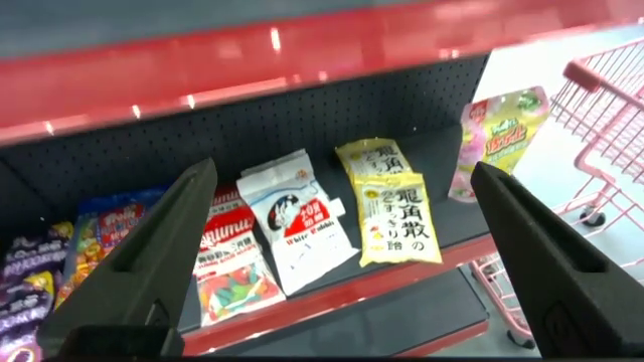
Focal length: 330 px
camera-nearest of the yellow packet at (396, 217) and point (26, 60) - Point (26, 60).
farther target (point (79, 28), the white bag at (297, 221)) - The white bag at (297, 221).
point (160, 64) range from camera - 18.8 cm.
